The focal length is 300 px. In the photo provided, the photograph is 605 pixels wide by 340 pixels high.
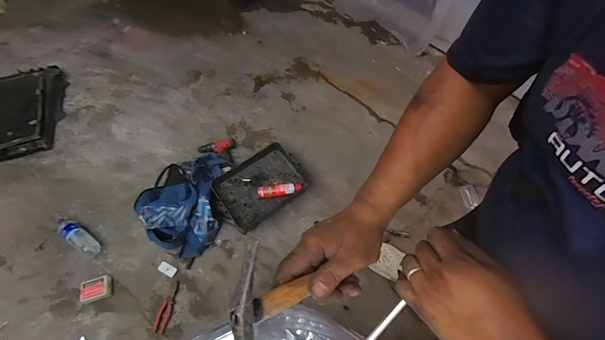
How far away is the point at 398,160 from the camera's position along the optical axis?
1.309 feet

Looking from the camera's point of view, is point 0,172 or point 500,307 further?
point 0,172

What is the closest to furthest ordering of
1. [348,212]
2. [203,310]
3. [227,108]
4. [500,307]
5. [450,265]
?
[500,307]
[450,265]
[348,212]
[203,310]
[227,108]

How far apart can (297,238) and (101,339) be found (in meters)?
0.872

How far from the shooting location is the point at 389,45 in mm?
1874

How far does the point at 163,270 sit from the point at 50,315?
47.8 centimetres

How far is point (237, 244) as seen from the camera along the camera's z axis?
4.365 ft

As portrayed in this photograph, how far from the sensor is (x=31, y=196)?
1.496 m

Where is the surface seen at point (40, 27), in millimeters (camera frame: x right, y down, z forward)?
(-1690, -923, 1961)

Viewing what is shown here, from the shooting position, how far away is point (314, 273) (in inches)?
13.29

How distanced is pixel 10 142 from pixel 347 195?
1736 millimetres

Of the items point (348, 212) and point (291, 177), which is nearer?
point (348, 212)

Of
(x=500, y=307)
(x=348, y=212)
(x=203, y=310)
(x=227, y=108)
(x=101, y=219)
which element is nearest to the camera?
(x=500, y=307)

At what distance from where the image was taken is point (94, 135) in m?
1.619

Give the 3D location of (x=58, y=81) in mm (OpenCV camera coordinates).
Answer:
(-1397, -508, 1739)

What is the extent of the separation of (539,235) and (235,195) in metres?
1.205

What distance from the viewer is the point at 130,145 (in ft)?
5.216

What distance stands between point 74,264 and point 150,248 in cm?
32.4

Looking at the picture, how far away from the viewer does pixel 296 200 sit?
4.579 feet

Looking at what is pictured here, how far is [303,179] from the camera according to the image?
4.662 ft

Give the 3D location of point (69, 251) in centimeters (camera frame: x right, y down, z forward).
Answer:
(-102.4, 36.0, 133.7)

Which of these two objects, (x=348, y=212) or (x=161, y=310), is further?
(x=161, y=310)

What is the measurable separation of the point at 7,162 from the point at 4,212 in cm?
25.4
